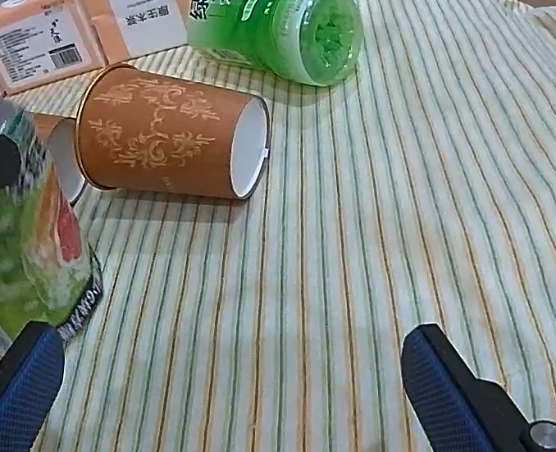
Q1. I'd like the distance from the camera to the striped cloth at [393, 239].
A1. 22.8 cm

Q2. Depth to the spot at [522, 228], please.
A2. 21.2 cm

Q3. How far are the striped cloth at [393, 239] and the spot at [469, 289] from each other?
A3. 4.4 cm

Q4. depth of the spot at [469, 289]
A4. 19.9 cm

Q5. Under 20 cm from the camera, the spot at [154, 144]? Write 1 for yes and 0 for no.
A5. 0

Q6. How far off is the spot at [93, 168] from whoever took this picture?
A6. 25.0 cm

